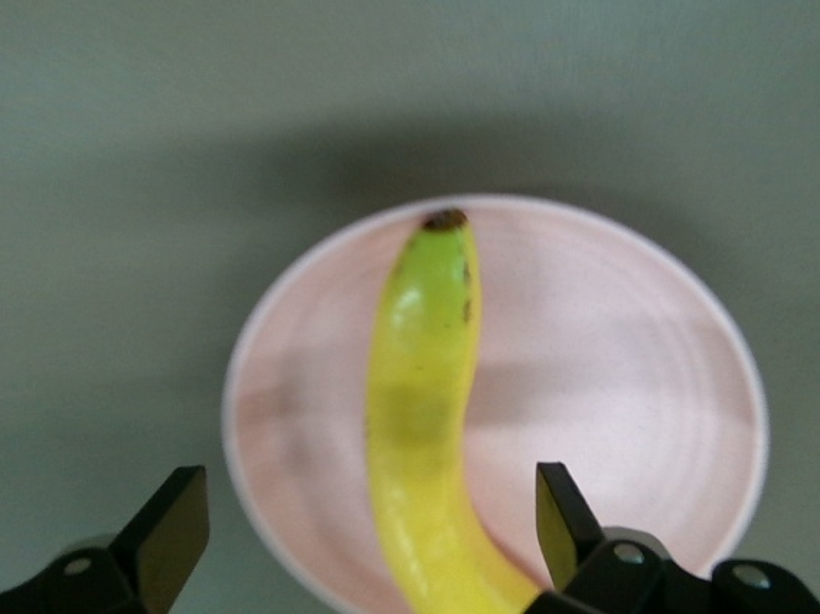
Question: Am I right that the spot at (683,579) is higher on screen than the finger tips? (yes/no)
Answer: No.

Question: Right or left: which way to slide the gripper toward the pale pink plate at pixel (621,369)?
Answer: From what I can see, right.

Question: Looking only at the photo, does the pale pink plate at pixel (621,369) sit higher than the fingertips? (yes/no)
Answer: Yes.

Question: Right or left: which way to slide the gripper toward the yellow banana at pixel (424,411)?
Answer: From what I can see, right.

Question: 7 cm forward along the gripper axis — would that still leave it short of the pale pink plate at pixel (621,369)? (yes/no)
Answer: No

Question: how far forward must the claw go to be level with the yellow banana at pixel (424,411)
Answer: Still 3.2 cm.

